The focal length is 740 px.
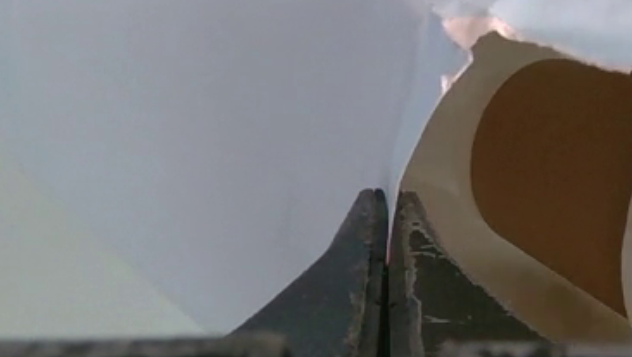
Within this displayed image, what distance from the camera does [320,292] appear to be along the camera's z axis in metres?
0.094

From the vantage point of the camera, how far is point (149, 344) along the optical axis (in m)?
0.036

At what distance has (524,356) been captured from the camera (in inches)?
1.30

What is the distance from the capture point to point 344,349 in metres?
0.074

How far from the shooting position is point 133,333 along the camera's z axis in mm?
423

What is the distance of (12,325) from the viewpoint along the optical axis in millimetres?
426
